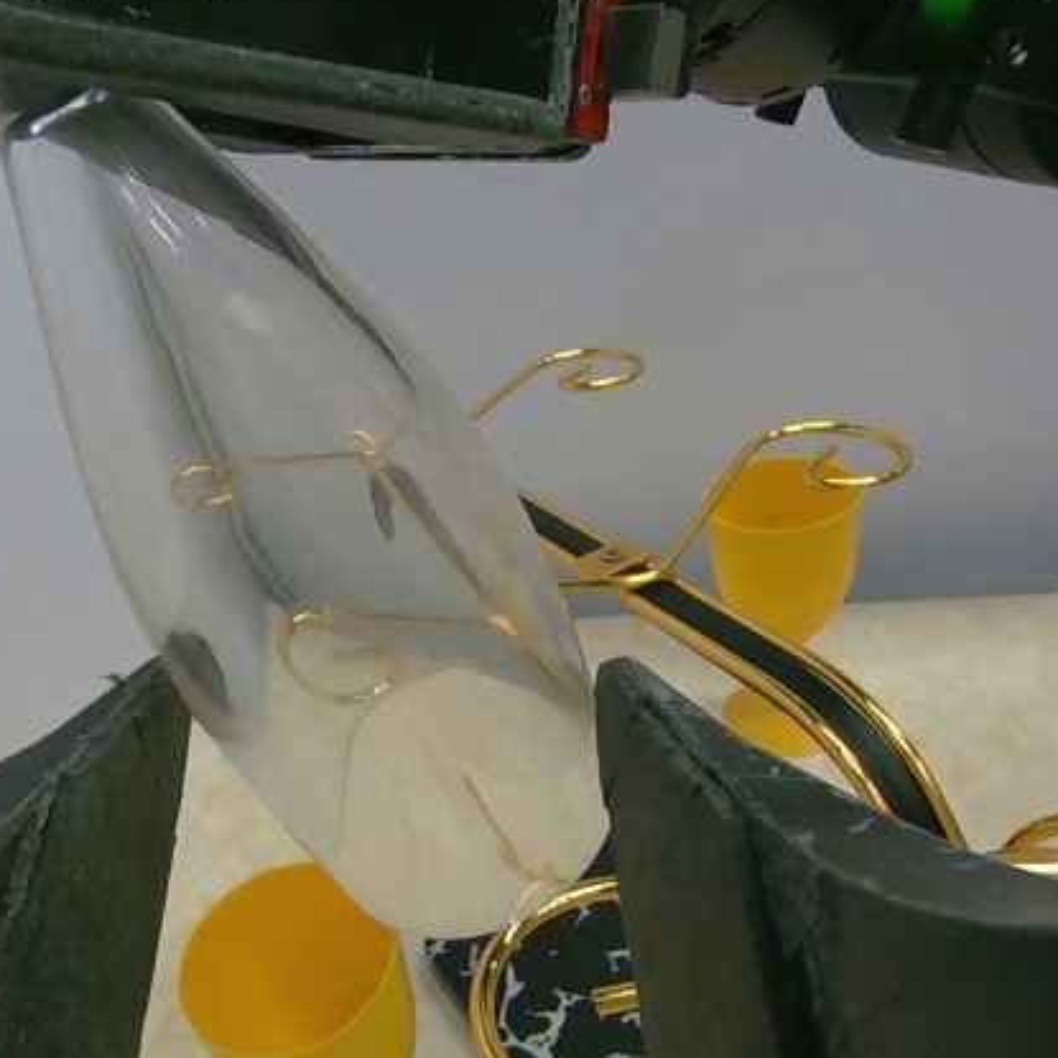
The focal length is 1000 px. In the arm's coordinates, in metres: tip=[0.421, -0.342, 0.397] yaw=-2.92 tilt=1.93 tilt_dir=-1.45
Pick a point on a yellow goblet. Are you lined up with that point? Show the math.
Yellow goblet: pixel (299, 998)
Where the gripper would land if it went straight down: (394, 682)
Offset right in the image ≈ -0.115 m
Offset up in the image ≈ 0.152 m, ignoring height (the point only appears below the landing spot because of the viewpoint)
Image right, in the arm's axes = (cos(yaw), sin(yaw)) = (cos(-2.92), sin(-2.92)) = (-0.976, -0.220)
Image up, in the arm's axes = (-sin(yaw), cos(yaw)) = (0.220, -0.976)
Move = offset right × image right + offset up × image up = -0.115 × (-0.976, -0.220) + 0.152 × (0.220, -0.976) = (0.146, -0.123) m
Goal = tip + move = (0.421, -0.342) + (0.146, -0.123) = (0.567, -0.465) m
Length of the move = √(0.146² + (-0.123)²) = 0.191 m
Lined up (within 0.02 m)? 0.191 ≥ 0.02, so no
